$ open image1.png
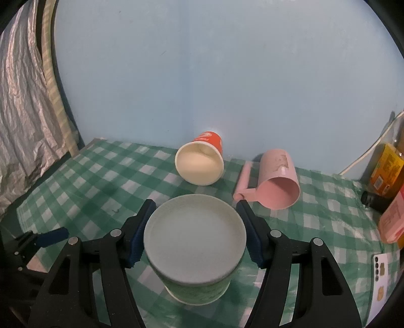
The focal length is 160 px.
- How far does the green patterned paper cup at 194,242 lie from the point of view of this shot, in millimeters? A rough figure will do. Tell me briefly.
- It's roughly 76mm from the lens.
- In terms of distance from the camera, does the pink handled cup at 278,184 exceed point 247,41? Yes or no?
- yes
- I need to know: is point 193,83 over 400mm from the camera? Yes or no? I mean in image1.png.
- no
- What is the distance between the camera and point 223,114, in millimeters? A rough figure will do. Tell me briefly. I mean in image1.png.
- I'd say 311mm.
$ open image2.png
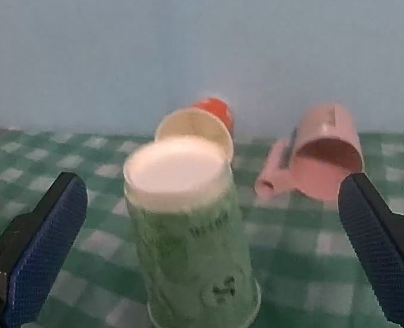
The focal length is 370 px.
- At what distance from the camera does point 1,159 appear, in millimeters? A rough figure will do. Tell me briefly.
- Approximately 504mm.
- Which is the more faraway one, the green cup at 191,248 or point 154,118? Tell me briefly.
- Point 154,118 lies farther out.
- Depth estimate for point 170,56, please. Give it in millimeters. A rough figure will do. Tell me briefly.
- 461mm.
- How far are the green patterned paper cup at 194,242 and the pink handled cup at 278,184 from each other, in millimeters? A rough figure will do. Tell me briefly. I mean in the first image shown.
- Around 251mm, point to point.
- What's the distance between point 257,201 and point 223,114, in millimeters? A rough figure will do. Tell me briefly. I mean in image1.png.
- Roughly 184mm.
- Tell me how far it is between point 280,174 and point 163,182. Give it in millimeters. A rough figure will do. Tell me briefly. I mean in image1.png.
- roughly 210mm
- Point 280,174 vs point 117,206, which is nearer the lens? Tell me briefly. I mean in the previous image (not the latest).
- Point 280,174 is nearer the lens.
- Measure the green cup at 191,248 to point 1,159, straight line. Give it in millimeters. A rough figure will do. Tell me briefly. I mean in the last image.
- Just about 431mm.
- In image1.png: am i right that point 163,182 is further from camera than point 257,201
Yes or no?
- yes
